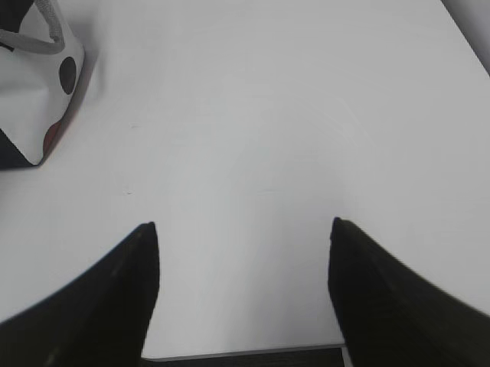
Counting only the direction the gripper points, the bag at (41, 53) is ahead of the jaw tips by 32.2 centimeters.
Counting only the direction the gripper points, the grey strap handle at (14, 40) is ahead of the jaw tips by 29.8 centimeters.
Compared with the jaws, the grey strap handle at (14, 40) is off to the left.
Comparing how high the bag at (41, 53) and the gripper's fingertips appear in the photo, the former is higher.
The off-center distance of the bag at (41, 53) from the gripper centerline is 20.7 centimeters left.
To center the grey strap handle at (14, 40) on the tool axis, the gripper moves 21.9 centimeters left and 3.5 centimeters up.
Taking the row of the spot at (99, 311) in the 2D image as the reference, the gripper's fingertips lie above it.
